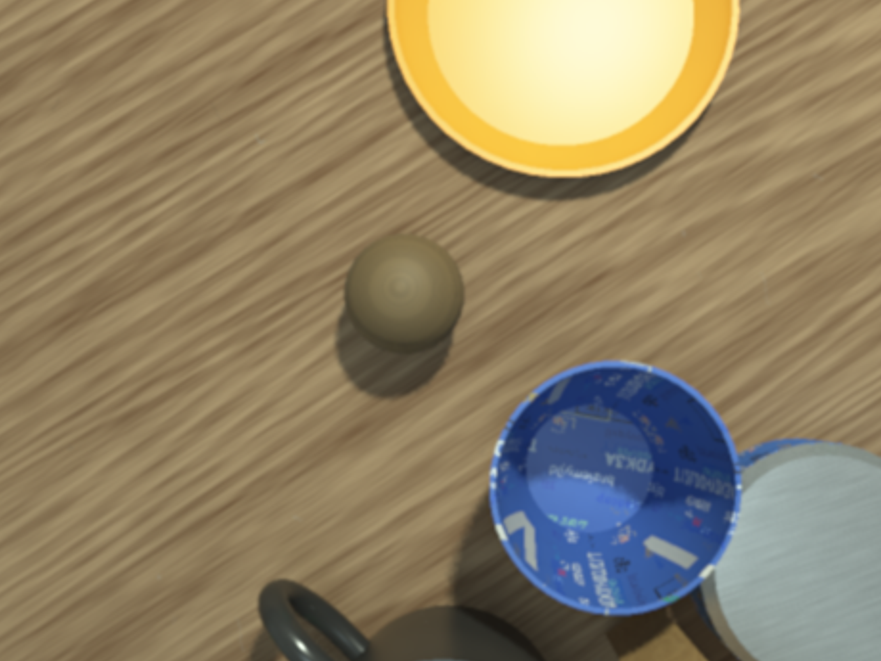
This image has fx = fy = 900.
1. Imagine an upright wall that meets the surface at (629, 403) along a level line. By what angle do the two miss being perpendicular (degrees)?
approximately 74 degrees
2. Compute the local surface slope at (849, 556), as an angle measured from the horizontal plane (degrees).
approximately 0 degrees
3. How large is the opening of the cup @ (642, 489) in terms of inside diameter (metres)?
approximately 0.073 m
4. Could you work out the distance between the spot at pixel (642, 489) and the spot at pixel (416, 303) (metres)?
approximately 0.111 m
